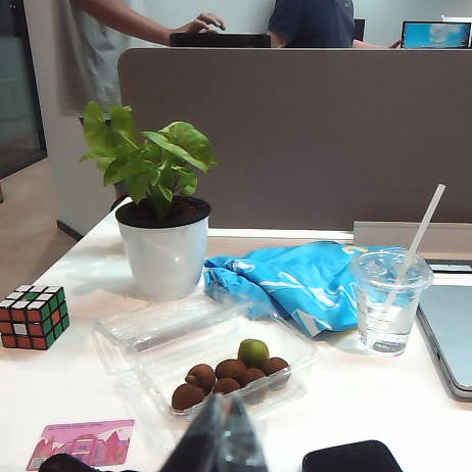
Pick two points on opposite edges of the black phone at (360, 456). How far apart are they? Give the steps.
Actual size ≈ 7.7 cm
Edges: (304, 456), (392, 456)
Size in pixels = 392 - 304 = 88 px
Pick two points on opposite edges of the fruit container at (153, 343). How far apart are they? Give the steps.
Actual size ≈ 25.4 cm
Edges: (103, 360), (316, 350)
Size in pixels = √((316 - 103)² + (360 - 350)²) = 213 px
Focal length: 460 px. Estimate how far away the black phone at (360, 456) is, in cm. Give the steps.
Depth = focal length × actual size / size in pixels = 460 × 7.7 / 88 = 40.2 cm
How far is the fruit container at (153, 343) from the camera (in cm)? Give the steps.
Depth = focal length × actual size / size in pixels = 460 × 25.4 / 213 = 54.9 cm
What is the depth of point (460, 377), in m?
0.494
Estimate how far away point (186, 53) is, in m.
0.786
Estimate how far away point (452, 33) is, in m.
2.874
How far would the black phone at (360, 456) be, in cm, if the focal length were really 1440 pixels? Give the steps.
Depth = focal length × actual size / size in pixels = 1440 × 7.7 / 88 = 126.0 cm
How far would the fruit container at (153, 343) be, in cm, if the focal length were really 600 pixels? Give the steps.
Depth = focal length × actual size / size in pixels = 600 × 25.4 / 213 = 71.5 cm
